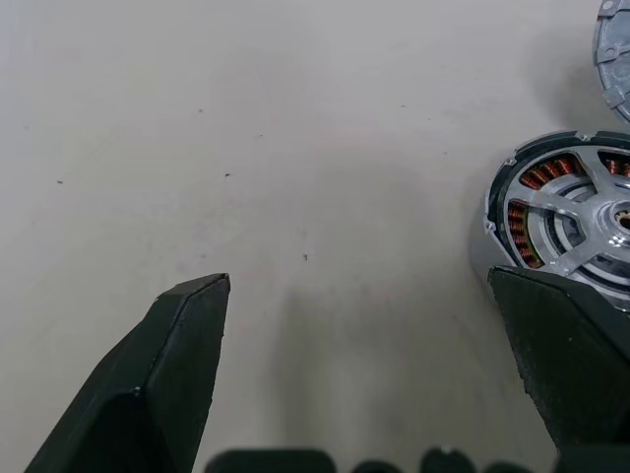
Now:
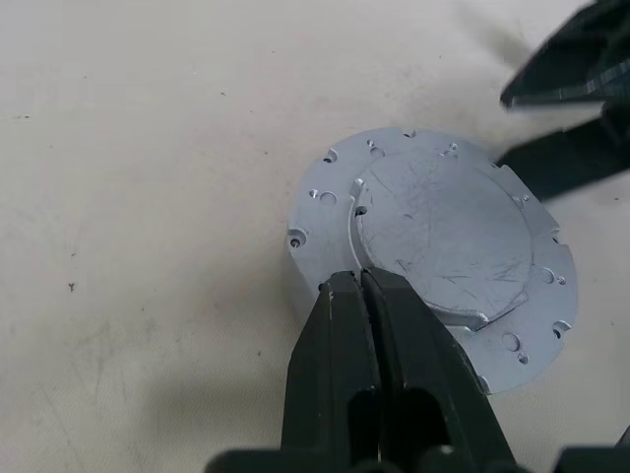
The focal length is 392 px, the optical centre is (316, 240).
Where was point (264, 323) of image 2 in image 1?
[470, 297]
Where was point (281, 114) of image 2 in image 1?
[472, 127]
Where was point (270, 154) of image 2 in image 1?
[465, 160]
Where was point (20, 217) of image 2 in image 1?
[283, 208]
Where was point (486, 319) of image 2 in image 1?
out of view
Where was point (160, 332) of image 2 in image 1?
[388, 296]
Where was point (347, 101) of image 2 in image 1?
[533, 112]
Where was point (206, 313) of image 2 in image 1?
[421, 285]
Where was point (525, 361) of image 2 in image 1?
out of view
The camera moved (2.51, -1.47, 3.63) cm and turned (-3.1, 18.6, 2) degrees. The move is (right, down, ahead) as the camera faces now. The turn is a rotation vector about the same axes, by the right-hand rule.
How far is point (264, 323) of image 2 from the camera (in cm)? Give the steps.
In image 1: (470, 297)
Lens distortion: small
Corrected for the turn = (470, 297) rotated by (3.1, -18.6, -2) degrees = (336, 269)
Parallax in x = 336 - 264 = 72 px
Pixels from centre = 336 - 316 = 20 px
Depth = (focal length * move right - pixels from centre * move ahead) / parallax = (392 * 2.51 - 20 * 3.63) / 72 = (983.92 - 72.6) / 72 = 911.32 / 72 = 12.7 cm
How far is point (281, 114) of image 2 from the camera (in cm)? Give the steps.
In image 1: (472, 127)
Lens distortion: small
Corrected for the turn = (472, 127) rotated by (3.1, -18.6, -2) degrees = (335, 109)
Parallax in x = 335 - 281 = 54 px
Pixels from centre = 335 - 316 = 19 px
Depth = (focal length * move right - pixels from centre * move ahead) / parallax = (392 * 2.51 - 19 * 3.63) / 54 = (983.92 - 68.97) / 54 = 914.95 / 54 = 16.9 cm
